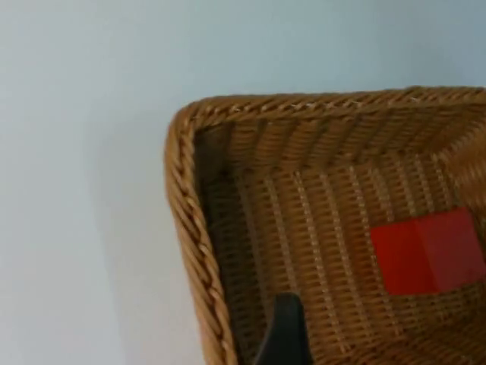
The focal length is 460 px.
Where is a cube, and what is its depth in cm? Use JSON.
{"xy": [429, 251], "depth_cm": 31.1}
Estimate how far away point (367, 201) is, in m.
0.355
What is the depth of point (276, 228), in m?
0.319
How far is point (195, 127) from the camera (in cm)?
25.3
